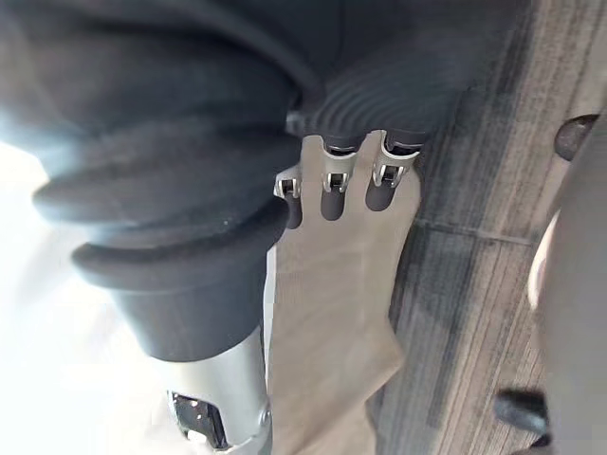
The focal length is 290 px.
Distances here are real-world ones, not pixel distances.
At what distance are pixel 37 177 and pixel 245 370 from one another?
226 millimetres

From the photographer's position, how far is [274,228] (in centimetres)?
6.5

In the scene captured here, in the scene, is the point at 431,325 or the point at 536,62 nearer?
the point at 536,62

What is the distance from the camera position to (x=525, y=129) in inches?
18.96

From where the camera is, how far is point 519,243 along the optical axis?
1.730 ft

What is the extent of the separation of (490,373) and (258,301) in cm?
75.8

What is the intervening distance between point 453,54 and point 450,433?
90.6 centimetres

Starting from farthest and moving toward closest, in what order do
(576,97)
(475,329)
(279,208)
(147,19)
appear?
(475,329) → (576,97) → (279,208) → (147,19)

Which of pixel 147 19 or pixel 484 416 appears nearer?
pixel 147 19

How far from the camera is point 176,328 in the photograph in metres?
0.063

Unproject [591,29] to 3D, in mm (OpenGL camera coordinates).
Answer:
(448, 318, -415)

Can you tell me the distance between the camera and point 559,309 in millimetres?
113

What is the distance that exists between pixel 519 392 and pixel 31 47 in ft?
2.734

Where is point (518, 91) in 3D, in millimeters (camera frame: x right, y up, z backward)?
(369, 245, -474)

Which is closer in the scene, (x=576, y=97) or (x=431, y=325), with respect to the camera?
(x=576, y=97)

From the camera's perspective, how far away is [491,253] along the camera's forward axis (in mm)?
555

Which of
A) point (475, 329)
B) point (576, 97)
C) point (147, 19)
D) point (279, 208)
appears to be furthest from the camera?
point (475, 329)

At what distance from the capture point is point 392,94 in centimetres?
7.3

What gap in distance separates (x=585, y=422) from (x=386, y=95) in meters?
0.137

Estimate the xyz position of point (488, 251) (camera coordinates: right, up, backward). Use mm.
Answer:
(373, -25, -556)

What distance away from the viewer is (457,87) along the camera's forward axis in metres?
0.076

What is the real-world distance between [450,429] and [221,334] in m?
0.883

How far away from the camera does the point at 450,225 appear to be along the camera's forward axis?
0.574m
